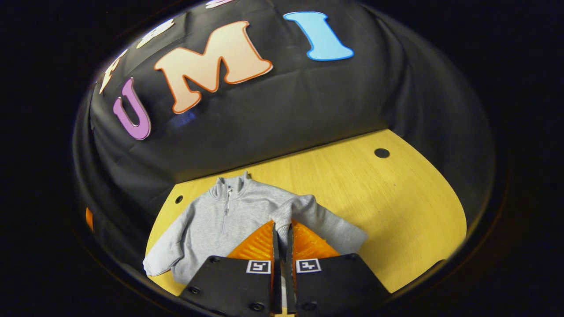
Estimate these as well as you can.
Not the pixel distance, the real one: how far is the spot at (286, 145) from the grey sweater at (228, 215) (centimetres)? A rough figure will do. 34
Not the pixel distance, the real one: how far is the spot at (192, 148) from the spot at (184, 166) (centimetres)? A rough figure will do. 13
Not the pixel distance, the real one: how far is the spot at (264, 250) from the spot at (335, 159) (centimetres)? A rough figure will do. 41
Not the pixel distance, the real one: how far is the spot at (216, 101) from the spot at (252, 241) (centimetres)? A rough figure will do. 46
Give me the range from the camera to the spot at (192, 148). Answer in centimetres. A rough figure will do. 49
